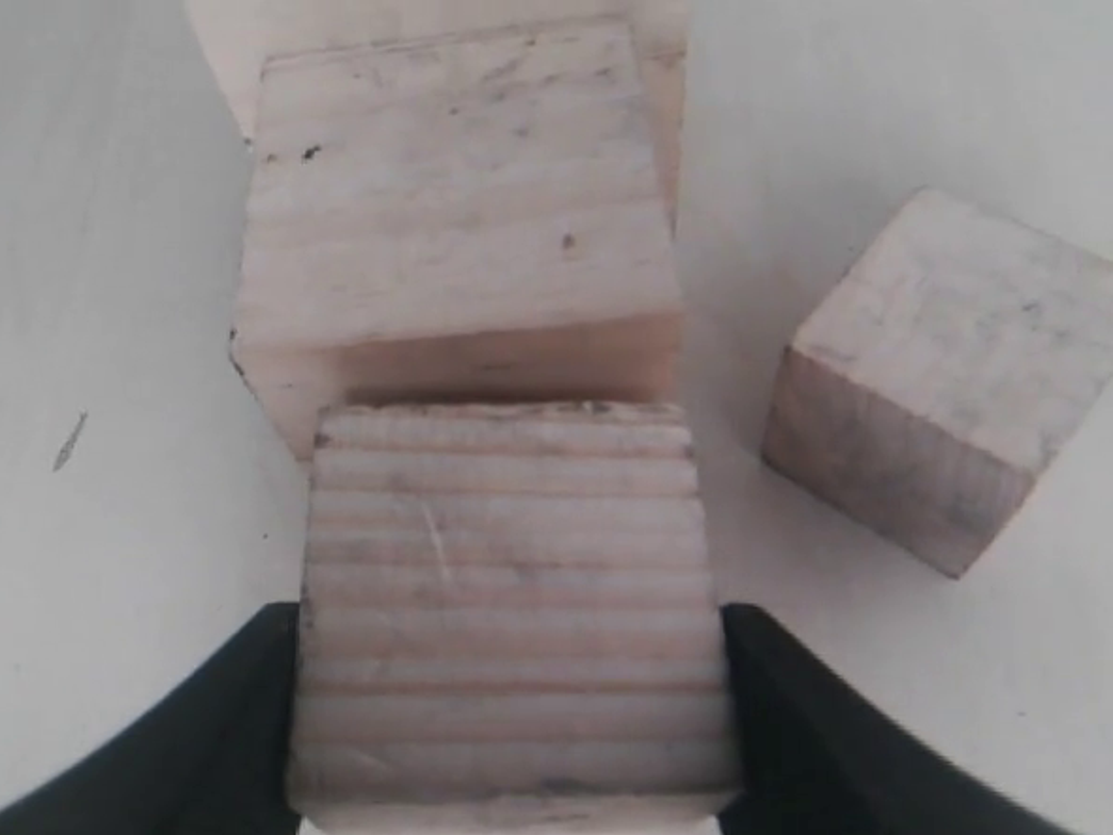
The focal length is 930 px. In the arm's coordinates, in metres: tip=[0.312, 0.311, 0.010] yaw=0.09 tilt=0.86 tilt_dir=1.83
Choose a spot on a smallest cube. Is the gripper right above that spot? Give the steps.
Smallest cube: at (948, 368)
Where the gripper would land: (503, 660)
Error right in the picture ≈ 0.063 m
Error up in the picture ≈ 0.039 m
Picture right, in the arm's axes = (cos(yaw), sin(yaw)) = (cos(0.09), sin(0.09)) = (0.996, 0.090)
Picture up, in the arm's axes = (-sin(yaw), cos(yaw)) = (-0.090, 0.996)
Move = error right × picture right + error up × picture up = 0.063 × (0.996, 0.090) + 0.039 × (-0.090, 0.996) = (0.059, 0.045) m
Target = tip + move = (0.312, 0.311) + (0.059, 0.045) = (0.371, 0.356) m
Distance to move = √(0.059² + 0.045²) = 0.074 m
Lined up (within 0.02 m)? 0.074 ≥ 0.02, so no
